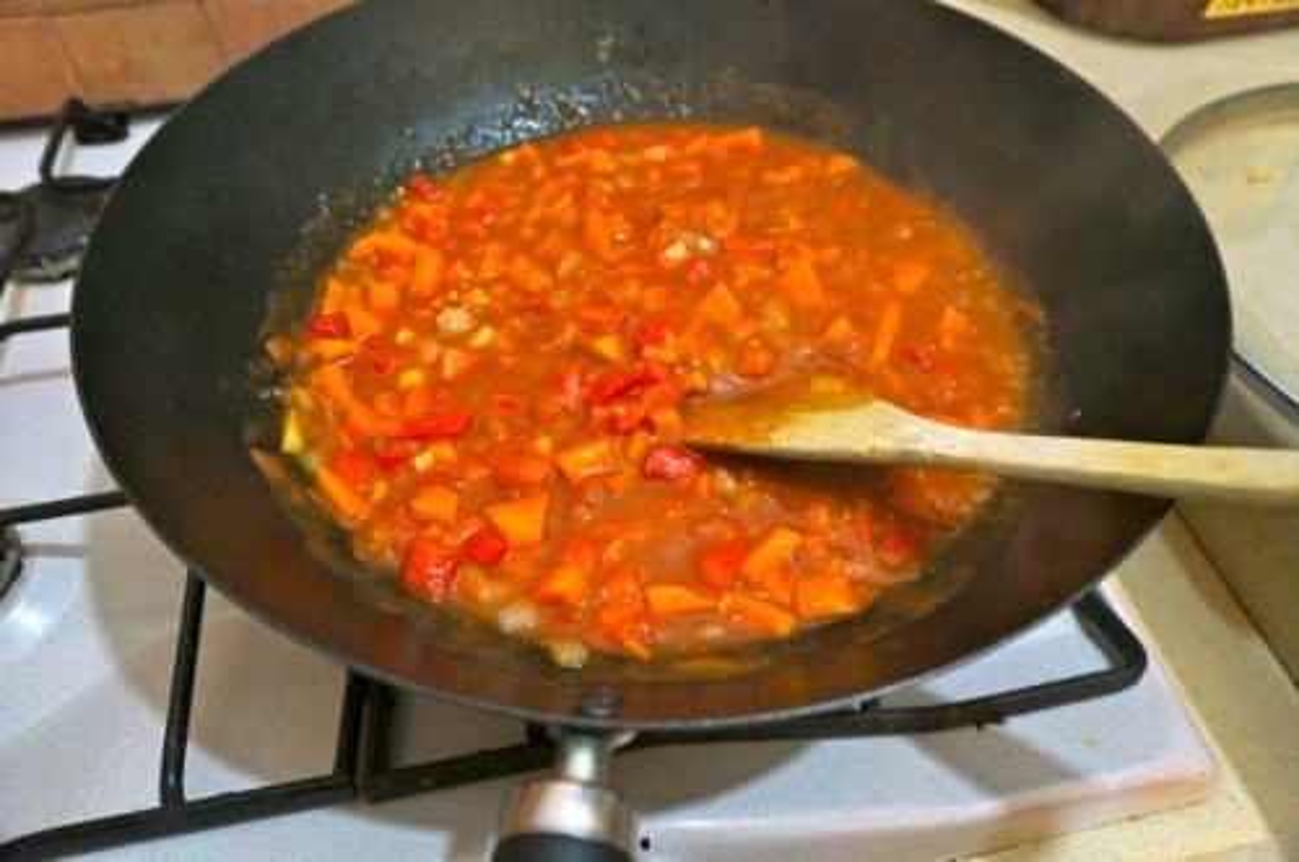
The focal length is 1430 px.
Prompt: What's the distance to pixel (557, 406) from the camera position?
Response: 41.1 cm

Prompt: Estimate how far from the lens the red bell pepper piece at (437, 427) is.
Response: 40.7 cm

Prompt: Let me know the depth of pixel (663, 185).
Response: 48.6 cm

Prompt: The simmering sauce at (606, 362) is how far from the camera?
Response: 42.1 cm

Prompt: What's the range from the camera to pixel (289, 453)?
Response: 39.6 cm

Prompt: From this vantage point, how far off is pixel (707, 331)?
Response: 43.0 cm

Prompt: Tell me the distance between the red bell pepper piece at (437, 427) and the simmering sauce at (606, 362).
Response: 5.3 cm

